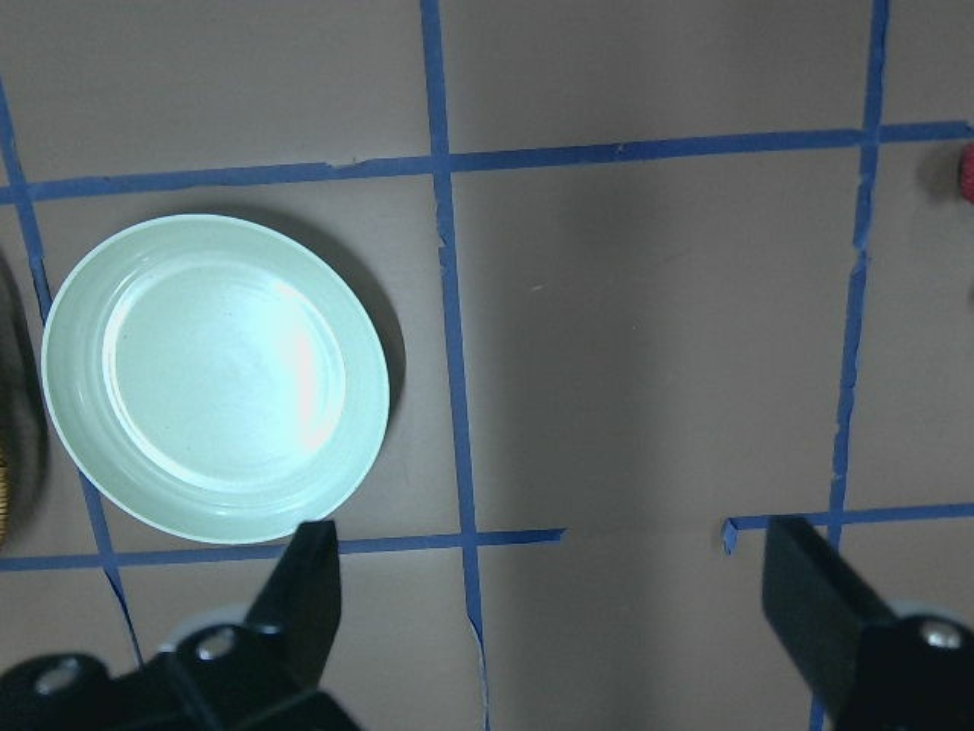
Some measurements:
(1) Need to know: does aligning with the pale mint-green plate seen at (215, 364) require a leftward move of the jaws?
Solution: yes
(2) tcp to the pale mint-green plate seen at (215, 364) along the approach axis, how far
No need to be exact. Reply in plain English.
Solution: About 263 mm along the axis.
